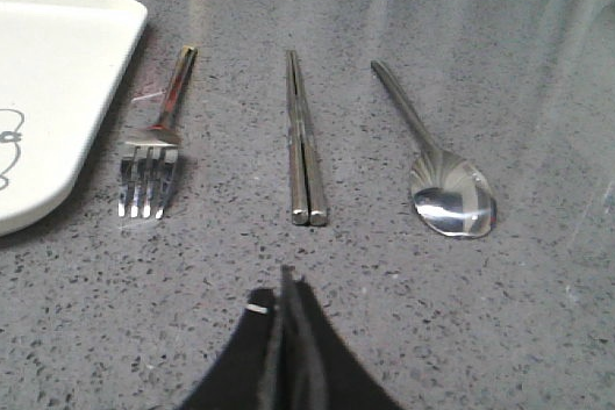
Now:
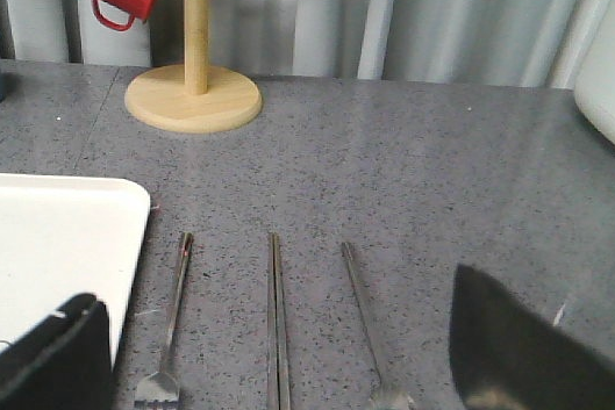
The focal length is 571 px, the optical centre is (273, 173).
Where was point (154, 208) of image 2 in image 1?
[152, 26]
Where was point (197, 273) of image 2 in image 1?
[202, 75]
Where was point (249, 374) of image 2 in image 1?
[266, 150]
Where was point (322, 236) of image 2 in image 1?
[348, 56]
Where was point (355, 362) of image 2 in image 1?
[394, 146]
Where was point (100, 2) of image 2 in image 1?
out of view
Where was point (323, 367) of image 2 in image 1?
[356, 148]
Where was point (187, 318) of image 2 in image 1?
[190, 106]
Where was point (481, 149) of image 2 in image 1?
[523, 7]
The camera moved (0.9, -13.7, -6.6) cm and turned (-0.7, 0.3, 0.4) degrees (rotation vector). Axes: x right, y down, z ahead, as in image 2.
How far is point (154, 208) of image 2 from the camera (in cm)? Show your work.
Match in image 1: (152, 26)
Lens distortion: small
With the camera's turn undone = (152, 26) rotated by (0.7, -0.3, -0.4) degrees = (147, 19)
Parallax in y = 19 − 208 = -189 px
Pixels from centre = 19 − 173 = -154 px
Depth = (focal length × move down − pixels from centre × move ahead) ÷ parallax = (571 × (-13.7) − (-154) × (-6.6)) ÷ (-189) = (-7822.7 − 1016.4) ÷ (-189) = -8839.1 ÷ (-189) = 46.8 cm
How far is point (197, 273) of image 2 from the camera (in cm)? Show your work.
Match in image 1: (202, 75)
Lens distortion: small
With the camera's turn undone = (202, 75) rotated by (0.7, -0.3, -0.4) degrees = (198, 68)
Parallax in y = 68 − 273 = -205 px
Pixels from centre = 68 − 173 = -105 px
Depth = (focal length × move down − pixels from centre × move ahead) ÷ parallax = (571 × (-13.7) − (-105) × (-6.6)) ÷ (-205) = (-7822.7 − 693) ÷ (-205) = -8515.7 ÷ (-205) = 41.5 cm
